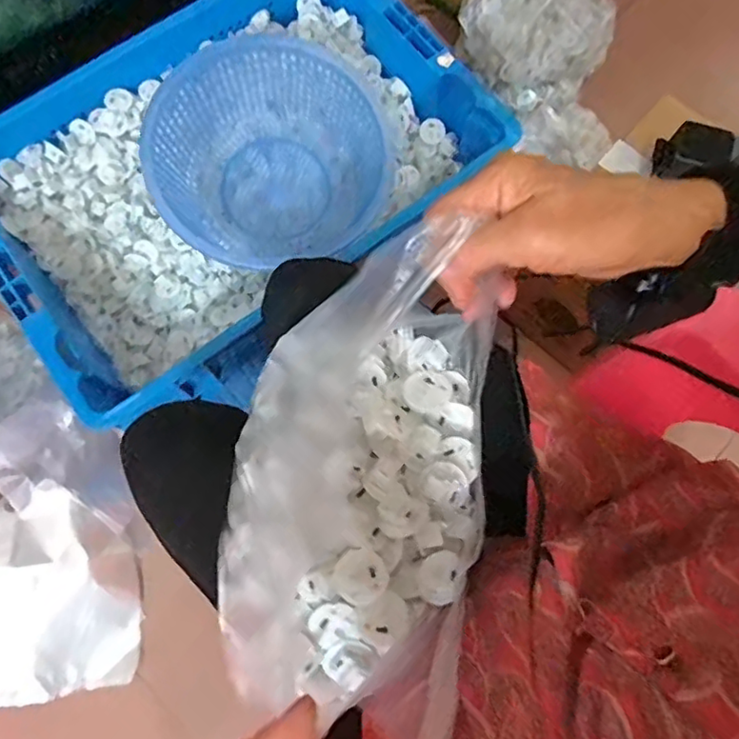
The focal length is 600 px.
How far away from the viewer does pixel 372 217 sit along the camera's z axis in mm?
766

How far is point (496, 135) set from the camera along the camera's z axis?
2.265ft

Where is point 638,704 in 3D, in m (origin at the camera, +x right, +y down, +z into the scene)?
(0.134, 0.166, 0.296)

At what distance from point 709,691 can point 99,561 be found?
2.439 ft

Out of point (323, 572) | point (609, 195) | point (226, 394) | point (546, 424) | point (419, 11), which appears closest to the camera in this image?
point (609, 195)

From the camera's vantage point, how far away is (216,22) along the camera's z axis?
31.16 inches

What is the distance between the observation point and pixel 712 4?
1.140 meters

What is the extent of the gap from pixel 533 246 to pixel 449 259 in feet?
0.134

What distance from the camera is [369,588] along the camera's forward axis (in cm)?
36.3

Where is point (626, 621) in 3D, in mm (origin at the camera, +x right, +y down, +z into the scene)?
(139, 136, 323)

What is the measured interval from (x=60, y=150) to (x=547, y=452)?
2.233 ft

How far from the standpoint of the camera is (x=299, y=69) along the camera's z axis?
0.709m

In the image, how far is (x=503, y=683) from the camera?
384mm

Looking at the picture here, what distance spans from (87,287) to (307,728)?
0.663 metres

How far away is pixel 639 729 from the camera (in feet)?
0.954

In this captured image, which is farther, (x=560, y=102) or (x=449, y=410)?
(x=560, y=102)

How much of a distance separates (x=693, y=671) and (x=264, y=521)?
0.811ft

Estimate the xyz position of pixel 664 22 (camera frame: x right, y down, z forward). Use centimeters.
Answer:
(58.4, -68.8, 118.1)

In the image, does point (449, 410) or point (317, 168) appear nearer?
point (449, 410)

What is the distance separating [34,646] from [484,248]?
0.790m

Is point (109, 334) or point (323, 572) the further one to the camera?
point (109, 334)

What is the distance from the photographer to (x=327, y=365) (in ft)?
1.413

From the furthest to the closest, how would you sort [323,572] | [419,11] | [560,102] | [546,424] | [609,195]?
[419,11] → [560,102] → [546,424] → [323,572] → [609,195]
